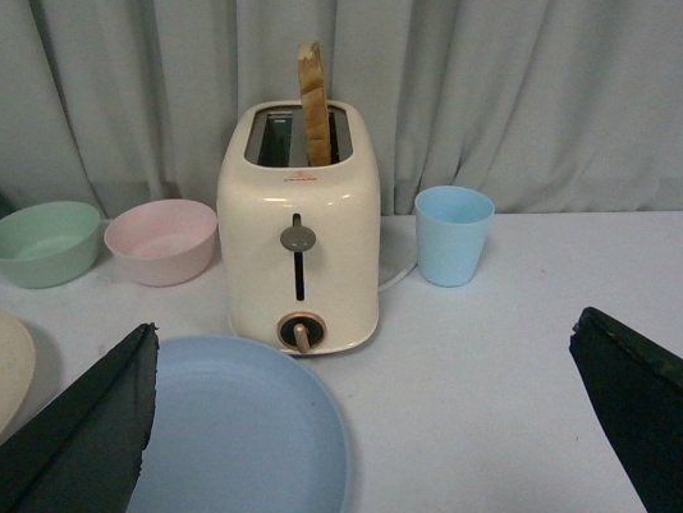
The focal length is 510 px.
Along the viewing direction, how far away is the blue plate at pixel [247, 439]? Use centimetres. 36.9 centimetres
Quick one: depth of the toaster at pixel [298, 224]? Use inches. 14.3 inches
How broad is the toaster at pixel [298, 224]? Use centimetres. 12.2 centimetres
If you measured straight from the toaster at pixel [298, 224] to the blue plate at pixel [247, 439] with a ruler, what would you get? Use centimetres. 16.1 centimetres
